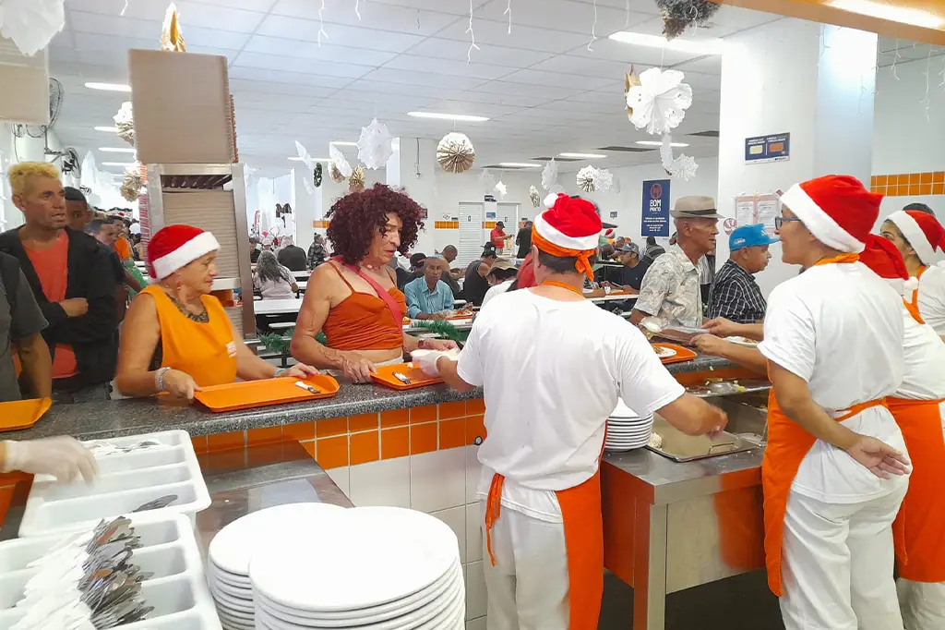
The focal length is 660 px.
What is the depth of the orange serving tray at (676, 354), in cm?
303.5
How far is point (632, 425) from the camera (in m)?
2.387
